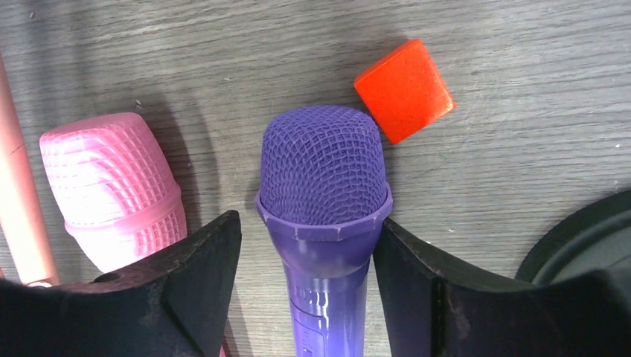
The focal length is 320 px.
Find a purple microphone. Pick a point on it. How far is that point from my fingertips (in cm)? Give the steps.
Where the fingertips would meet: at (305, 221), depth ≈ 14.9 cm
Purple microphone: at (325, 196), depth ≈ 10.2 cm
Forward = object depth - fingertip depth = 10.2 - 14.9 = -4.7 cm
Right of the fingertips ≈ 0.7 cm
Down from the fingertips ≈ -1.4 cm
Straight-line distance = √(forward² + right² + down²) = √((-4.7)² + 0.7² + (-1.4)²) = 5.0 cm
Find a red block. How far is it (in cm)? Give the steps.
Pixel: (399, 85)
Opposite edges: (383, 57), (426, 125)
Size in the image = √((426 - 383)² + (125 - 57)²) = 80 px
Actual size ≈ 2.6 cm
Distance = focal length × actual size / size in the image = 320 × 2.6 / 80 = 10.4 cm
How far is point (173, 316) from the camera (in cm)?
7.9
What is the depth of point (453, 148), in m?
0.132
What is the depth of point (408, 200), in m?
0.143
